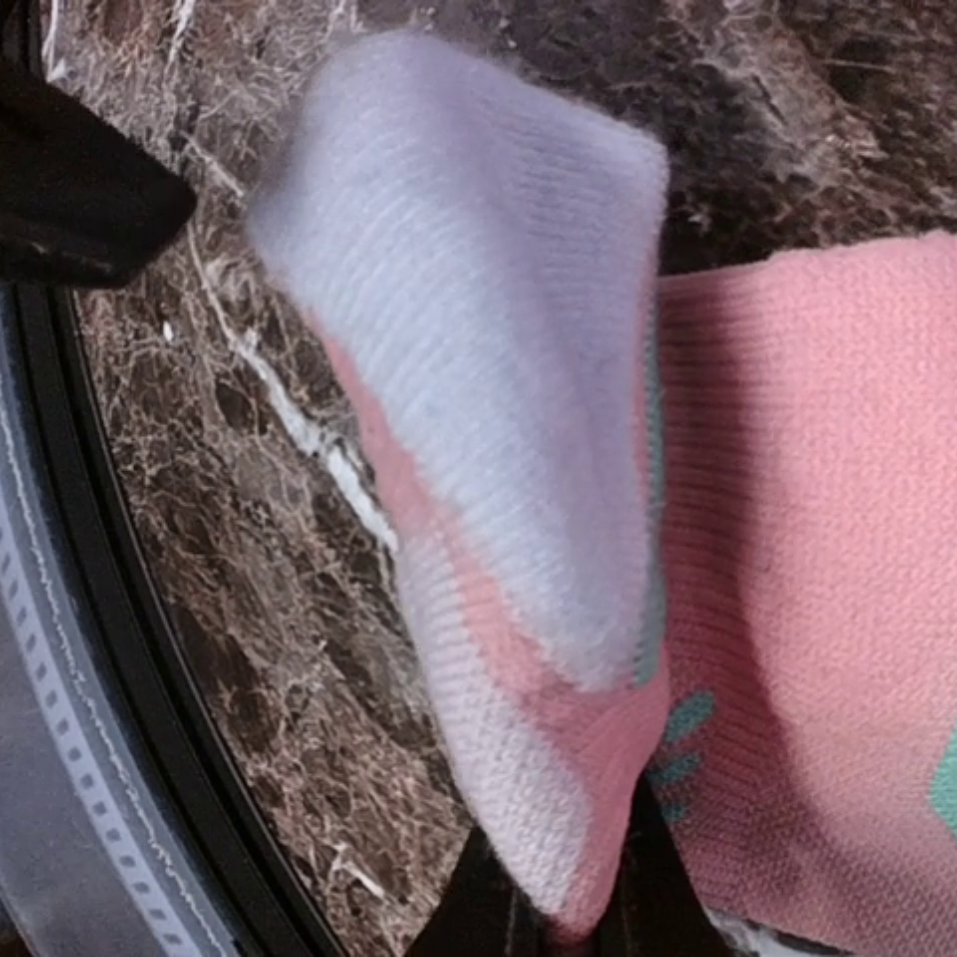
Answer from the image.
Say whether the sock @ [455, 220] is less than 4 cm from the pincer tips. No
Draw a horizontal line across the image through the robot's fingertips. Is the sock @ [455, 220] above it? Yes
